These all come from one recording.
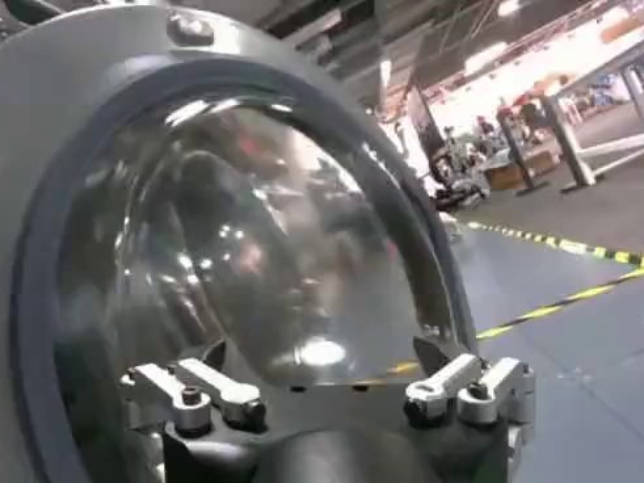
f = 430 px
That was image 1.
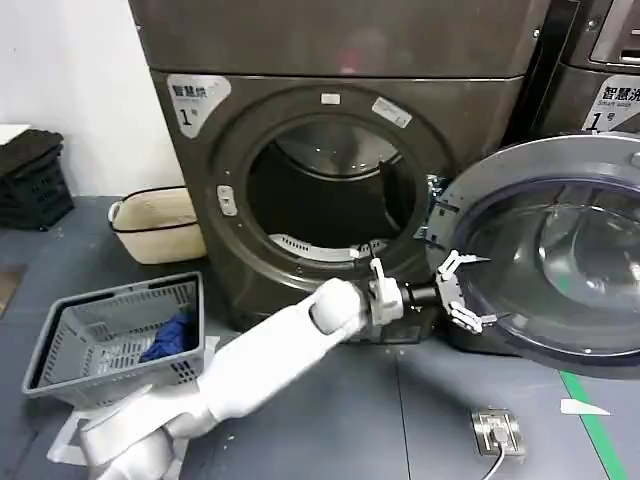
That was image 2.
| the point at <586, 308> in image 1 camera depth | 1.48 m. |
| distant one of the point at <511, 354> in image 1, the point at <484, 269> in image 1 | The point at <484, 269> in image 1. |
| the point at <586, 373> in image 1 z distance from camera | 1.12 m. |
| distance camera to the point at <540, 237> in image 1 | 2.81 m. |
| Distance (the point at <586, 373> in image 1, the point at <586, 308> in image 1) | 0.43 m. |
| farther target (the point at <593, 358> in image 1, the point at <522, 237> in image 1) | The point at <522, 237> in image 1. |
